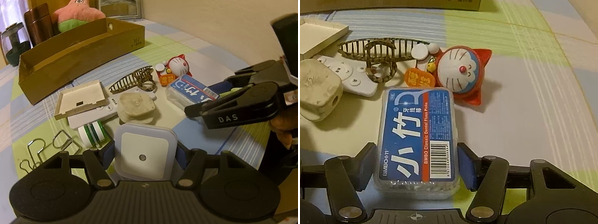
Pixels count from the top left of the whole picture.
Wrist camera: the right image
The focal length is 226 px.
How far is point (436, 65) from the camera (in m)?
0.199
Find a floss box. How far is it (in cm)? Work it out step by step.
Location: (416, 138)
Opposite edges: (377, 143), (457, 143)
Size in the image = 457 − 377 = 80 px
Real size ≈ 4.8 cm
Depth = focal length × real size / size in the image = 226 × 4.8 / 80 = 13.6 cm
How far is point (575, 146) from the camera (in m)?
0.178
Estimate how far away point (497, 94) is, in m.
0.217
